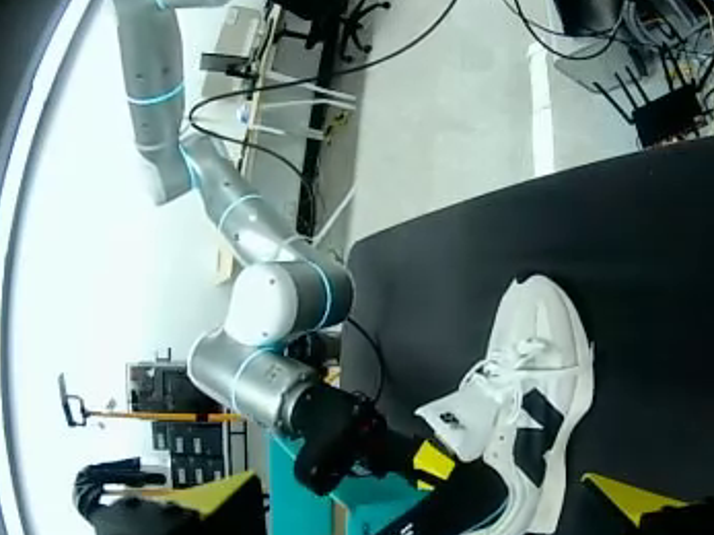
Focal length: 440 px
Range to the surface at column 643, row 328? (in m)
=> about 0.33 meters
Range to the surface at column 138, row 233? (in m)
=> about 3.02 meters
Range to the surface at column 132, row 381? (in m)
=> about 2.58 meters
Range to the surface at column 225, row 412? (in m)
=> about 2.63 meters
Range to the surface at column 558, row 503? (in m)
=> about 0.36 meters
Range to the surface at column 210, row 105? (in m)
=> about 3.36 meters
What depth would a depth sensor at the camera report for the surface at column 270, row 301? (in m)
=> about 0.49 meters
